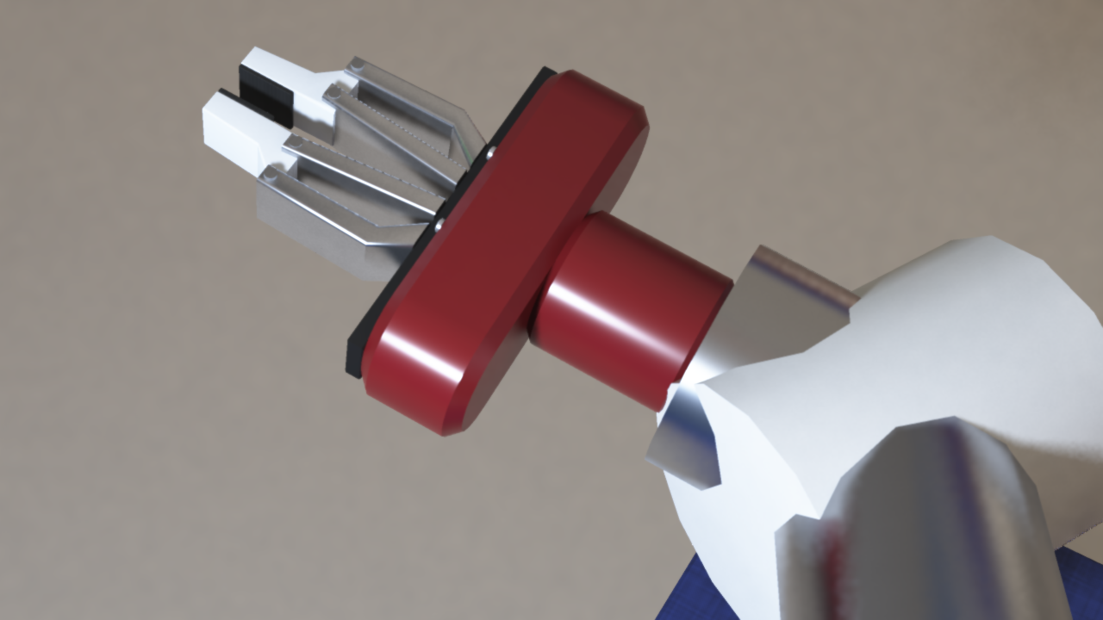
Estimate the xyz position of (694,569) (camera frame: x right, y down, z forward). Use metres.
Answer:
(0.058, 0.106, 0.721)

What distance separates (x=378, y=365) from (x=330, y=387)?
45.86 inches

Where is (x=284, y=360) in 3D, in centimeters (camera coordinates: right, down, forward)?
(-26.0, 4.9, 172.3)

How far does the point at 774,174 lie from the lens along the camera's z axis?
74.16 inches

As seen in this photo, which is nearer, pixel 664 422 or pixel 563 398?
pixel 664 422

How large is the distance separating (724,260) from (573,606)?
1.398 feet

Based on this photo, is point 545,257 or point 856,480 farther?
point 545,257

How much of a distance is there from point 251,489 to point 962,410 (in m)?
1.185

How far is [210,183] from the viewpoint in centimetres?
185.7

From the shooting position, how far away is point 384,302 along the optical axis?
0.565 metres

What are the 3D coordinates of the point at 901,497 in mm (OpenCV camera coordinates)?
(98, 52, 495)

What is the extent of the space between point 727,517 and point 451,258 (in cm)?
12.2

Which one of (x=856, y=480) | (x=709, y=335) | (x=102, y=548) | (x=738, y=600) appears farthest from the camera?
(x=102, y=548)

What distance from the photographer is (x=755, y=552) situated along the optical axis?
1.838 ft

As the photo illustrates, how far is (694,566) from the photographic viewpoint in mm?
722

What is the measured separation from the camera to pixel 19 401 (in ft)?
5.535

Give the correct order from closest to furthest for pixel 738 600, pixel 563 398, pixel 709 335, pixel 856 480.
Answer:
pixel 856 480 → pixel 709 335 → pixel 738 600 → pixel 563 398

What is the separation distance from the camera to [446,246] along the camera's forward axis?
0.562m

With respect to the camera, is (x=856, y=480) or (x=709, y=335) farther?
(x=709, y=335)

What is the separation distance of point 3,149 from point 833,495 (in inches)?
60.53

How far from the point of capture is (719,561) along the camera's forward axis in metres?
0.590

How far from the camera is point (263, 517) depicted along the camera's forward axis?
5.308 ft

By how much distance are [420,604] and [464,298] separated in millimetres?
1052
